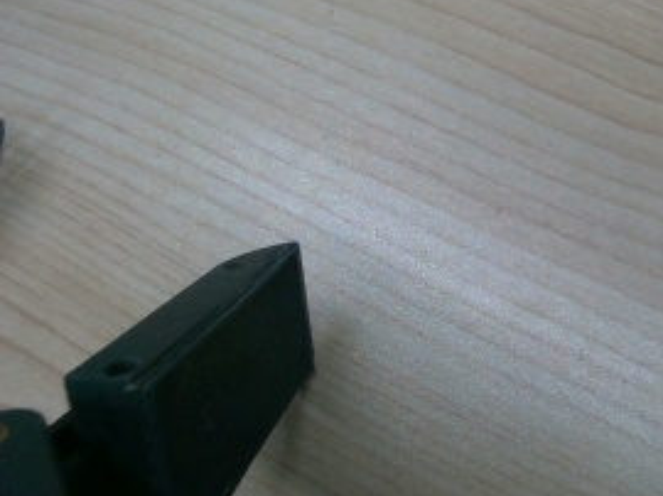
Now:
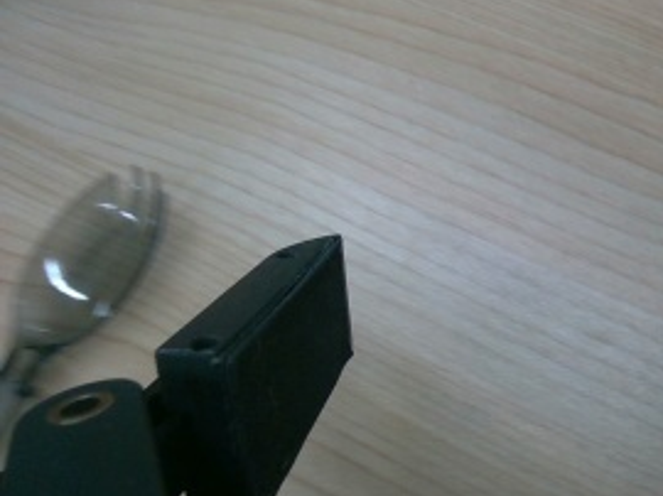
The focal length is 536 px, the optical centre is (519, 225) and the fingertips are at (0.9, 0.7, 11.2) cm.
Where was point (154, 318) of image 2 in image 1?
out of view
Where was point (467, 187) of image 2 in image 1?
[386, 131]
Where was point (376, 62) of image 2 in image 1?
out of view
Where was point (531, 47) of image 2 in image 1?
out of view
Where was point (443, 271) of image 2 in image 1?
[348, 226]
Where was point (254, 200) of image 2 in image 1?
[126, 138]
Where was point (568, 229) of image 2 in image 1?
[501, 181]
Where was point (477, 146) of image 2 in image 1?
[401, 84]
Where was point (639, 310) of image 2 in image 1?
[581, 277]
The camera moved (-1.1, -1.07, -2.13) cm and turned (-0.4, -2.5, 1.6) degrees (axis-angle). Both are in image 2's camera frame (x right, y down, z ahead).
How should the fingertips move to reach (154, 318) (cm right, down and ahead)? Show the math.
Same point in image 1: out of view, so can't triangulate
Depth by eye ≈ 12.9 cm
Right of the camera = (x - centre x) × depth / focal length = (154 - 519) × 12.9 / 536 = -8.8 cm
Down from the camera = (y - centre y) × depth / focal length = (318 - 225) × 12.9 / 536 = 2.2 cm
Offset = (right, down, depth) - fingertips = (-8.8, 2.2, 12.9) - (0.9, 0.7, 11.2) = (-9.7, 1.5, 1.7) cm
Would the fingertips close on that exact spot? no
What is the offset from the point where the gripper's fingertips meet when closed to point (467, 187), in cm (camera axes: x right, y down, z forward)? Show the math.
Same point in image 1: (386, 131)
Lens distortion: small
Without the rotation = (386, 131) rotated by (0.4, 2.5, -1.6) degrees = (408, 131)
Disparity in x = 408 - 467 = -59 px
Pixels from centre = 408 - 519 = -111 px
Depth = (focal length × move right - pixels from centre × move ahead) / disparity = (536 × (-1.1) - (-111) × (-2.13)) / (-59) = (-589.6 - 236.43) / (-59) = -826.03 / (-59) = 14.0 cm
Right of the camera = (x - centre x) × depth / focal length = (467 - 519) × 14.0 / 536 = -1.4 cm
Down from the camera = (y - centre y) × depth / focal length = (187 - 225) × 14.0 / 536 = -1.0 cm
Offset = (right, down, depth) - fingertips = (-1.4, -1.0, 14.0) - (0.9, 0.7, 11.2) = (-2.3, -1.7, 2.8) cm
Would the fingertips close on that exact spot? no
